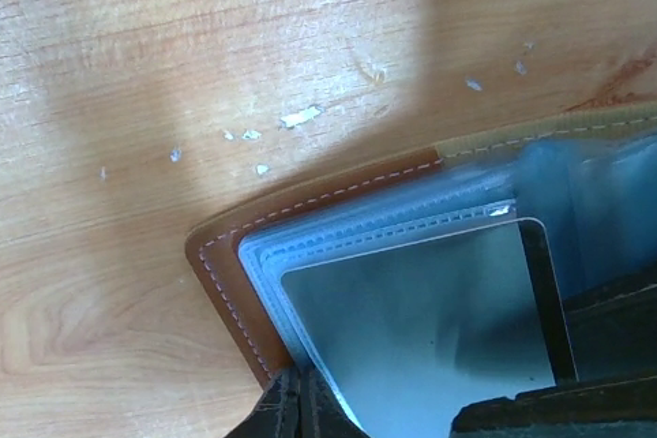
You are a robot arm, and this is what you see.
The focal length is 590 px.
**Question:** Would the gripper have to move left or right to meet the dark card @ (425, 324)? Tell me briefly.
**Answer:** The dark card @ (425, 324)? right.

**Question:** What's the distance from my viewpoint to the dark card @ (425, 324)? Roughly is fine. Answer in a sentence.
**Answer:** The dark card @ (425, 324) sits about 5 inches away.

